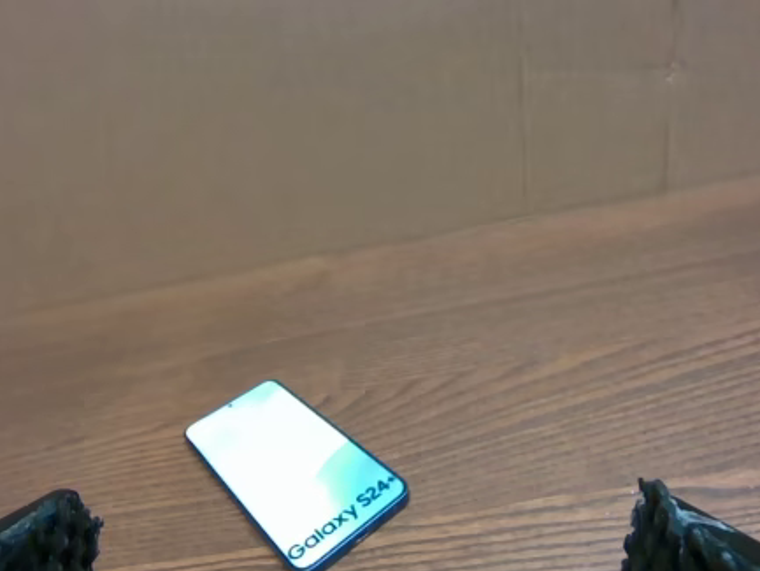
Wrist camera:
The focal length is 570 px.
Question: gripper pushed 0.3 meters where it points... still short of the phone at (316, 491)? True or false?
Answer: false

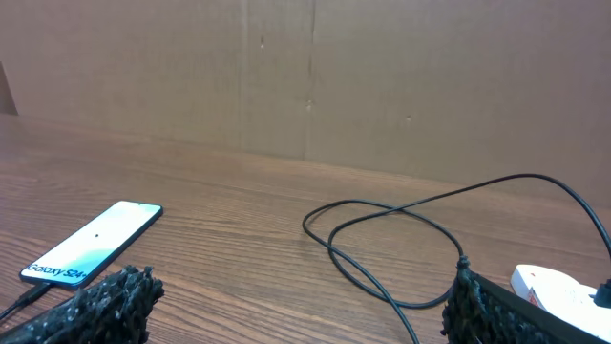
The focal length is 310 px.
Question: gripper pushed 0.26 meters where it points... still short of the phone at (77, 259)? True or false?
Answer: false

